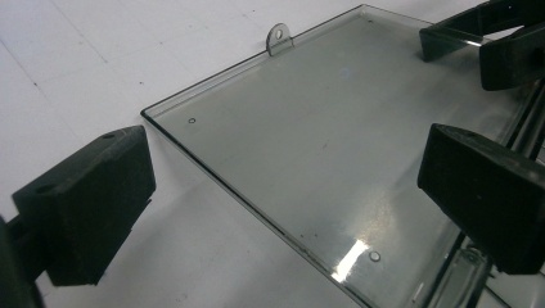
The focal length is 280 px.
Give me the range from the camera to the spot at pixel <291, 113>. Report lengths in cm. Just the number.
14.8

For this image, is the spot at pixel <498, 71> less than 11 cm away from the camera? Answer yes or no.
no

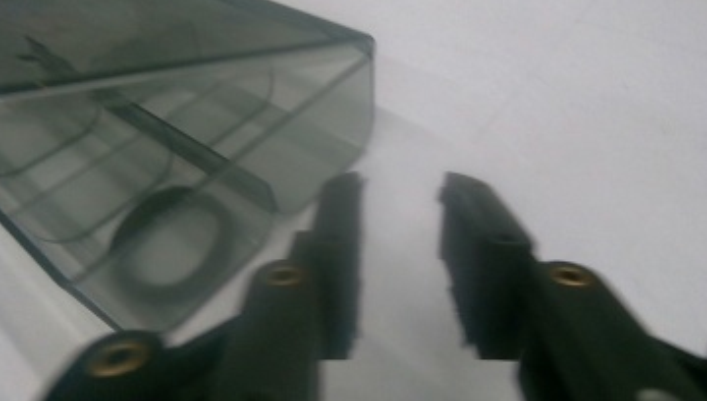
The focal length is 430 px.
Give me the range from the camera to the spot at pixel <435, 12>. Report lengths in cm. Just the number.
27.0

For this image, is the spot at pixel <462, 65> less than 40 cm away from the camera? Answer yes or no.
yes

